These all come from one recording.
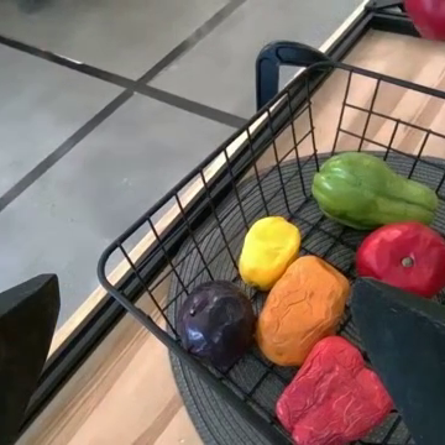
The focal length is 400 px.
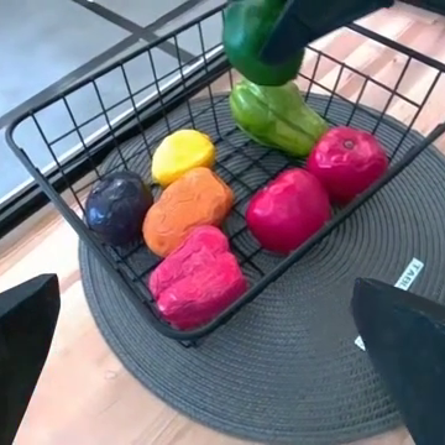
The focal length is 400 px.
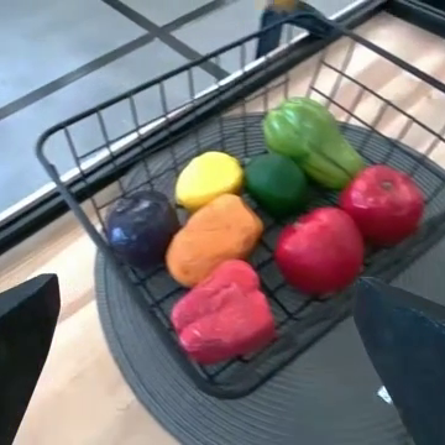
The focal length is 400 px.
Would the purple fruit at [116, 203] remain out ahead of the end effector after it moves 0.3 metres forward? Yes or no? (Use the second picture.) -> No
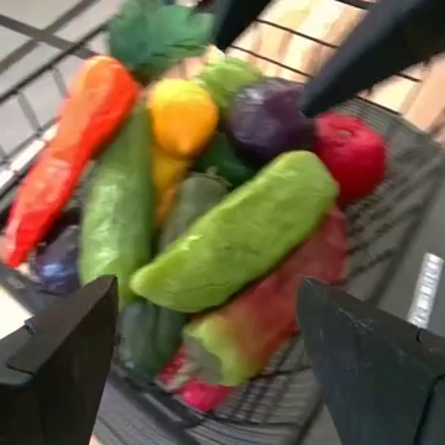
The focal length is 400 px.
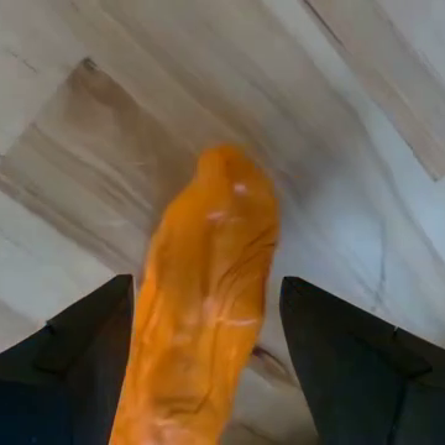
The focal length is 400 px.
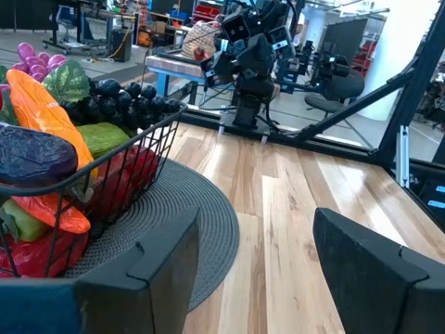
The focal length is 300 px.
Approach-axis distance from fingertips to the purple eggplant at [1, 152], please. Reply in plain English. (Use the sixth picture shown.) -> Estimated 0.070 metres.
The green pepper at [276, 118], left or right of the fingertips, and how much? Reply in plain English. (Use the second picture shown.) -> 0.081 metres right or so.
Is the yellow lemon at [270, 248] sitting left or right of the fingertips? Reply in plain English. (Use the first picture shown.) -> Right, as far as I can tell.
